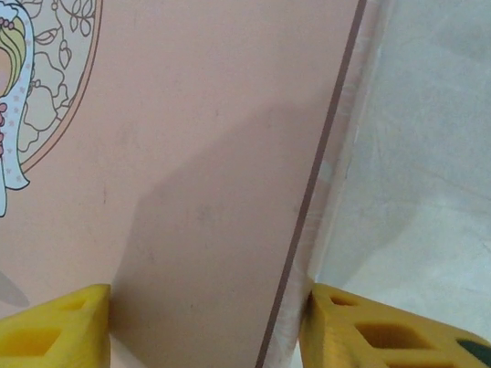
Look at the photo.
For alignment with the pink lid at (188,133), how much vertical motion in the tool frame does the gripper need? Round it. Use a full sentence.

To line the gripper up with the pink lid at (188,133) in its own frame, it must move 4 cm up.

